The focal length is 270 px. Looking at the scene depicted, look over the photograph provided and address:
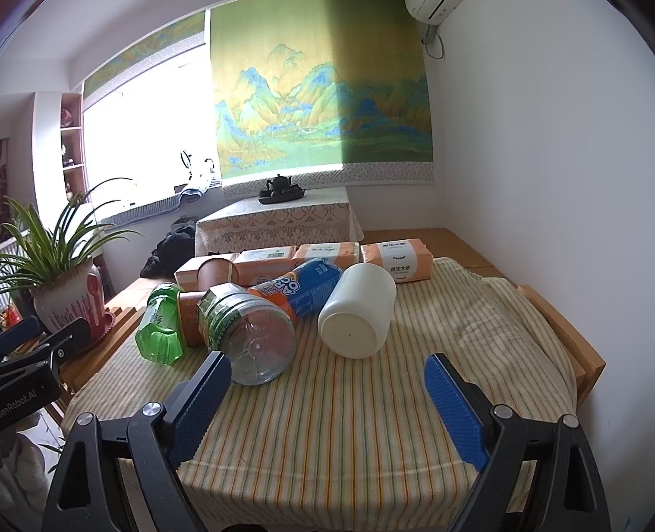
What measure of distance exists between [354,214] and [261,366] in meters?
0.95

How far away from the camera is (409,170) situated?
166.7cm

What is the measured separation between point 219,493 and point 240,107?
76.97 inches

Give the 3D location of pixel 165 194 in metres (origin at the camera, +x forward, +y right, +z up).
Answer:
(1.859, -1.342, 0.615)

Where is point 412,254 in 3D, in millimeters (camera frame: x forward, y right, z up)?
(410, 135, 19)

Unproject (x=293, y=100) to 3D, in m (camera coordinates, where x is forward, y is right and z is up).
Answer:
(1.508, -0.224, 1.102)

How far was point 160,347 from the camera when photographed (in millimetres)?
260

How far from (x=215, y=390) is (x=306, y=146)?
5.796 feet

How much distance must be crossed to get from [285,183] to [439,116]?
1.15 metres

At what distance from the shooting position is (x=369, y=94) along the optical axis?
1474 millimetres

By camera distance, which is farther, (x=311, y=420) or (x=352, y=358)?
(x=352, y=358)

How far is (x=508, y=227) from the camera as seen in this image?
3.350ft

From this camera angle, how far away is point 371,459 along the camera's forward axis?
6.35 inches

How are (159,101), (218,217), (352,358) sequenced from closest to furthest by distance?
(352,358), (218,217), (159,101)

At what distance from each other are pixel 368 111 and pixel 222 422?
179.8 centimetres

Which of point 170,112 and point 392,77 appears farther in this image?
point 170,112

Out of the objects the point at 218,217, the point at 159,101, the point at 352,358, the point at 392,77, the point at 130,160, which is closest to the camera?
the point at 352,358

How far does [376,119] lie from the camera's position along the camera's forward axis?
1.54m

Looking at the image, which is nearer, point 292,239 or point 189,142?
point 292,239

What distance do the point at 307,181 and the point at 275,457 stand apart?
5.660 ft

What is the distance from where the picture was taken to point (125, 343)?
1.033 feet

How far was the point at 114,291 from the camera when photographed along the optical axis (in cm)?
207.7

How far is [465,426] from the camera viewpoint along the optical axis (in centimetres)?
6.4
